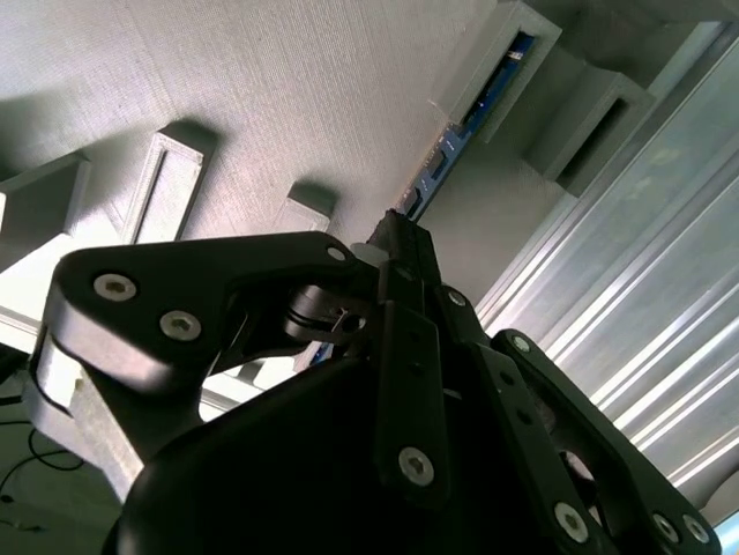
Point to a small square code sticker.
not in frame
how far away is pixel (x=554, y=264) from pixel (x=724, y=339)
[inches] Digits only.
3.8
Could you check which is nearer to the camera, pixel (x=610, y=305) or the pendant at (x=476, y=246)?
not found
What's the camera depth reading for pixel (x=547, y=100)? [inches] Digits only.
6.0
